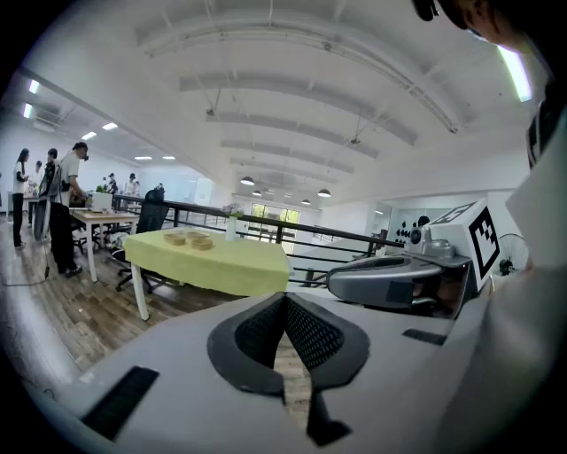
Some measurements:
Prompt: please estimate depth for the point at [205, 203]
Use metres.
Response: 5.260 m

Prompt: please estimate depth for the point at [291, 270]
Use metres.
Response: 0.784 m

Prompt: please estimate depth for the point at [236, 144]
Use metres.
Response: 4.291 m

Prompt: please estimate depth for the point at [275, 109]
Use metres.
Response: 2.733 m

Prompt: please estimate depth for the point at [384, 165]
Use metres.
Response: 3.503 m

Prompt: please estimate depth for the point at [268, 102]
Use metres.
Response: 2.504 m

